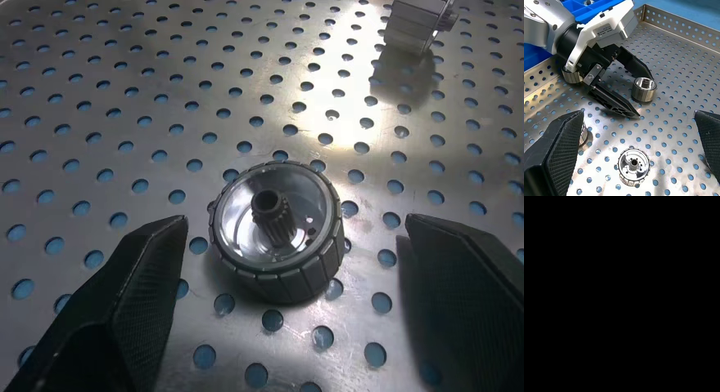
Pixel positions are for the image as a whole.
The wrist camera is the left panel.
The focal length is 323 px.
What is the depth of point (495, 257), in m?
0.067
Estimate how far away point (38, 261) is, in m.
0.103
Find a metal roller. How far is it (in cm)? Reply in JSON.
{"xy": [277, 230], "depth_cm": 8.1}
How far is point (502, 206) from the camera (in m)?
0.115
